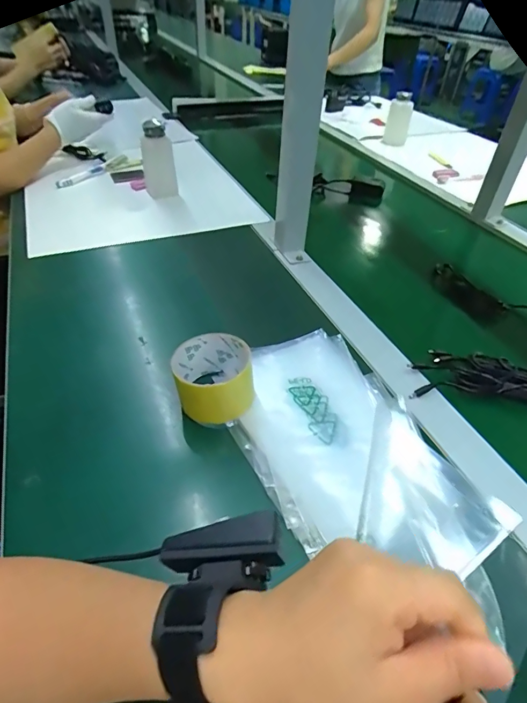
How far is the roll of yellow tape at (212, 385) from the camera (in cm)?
44.3
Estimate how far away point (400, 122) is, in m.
1.140
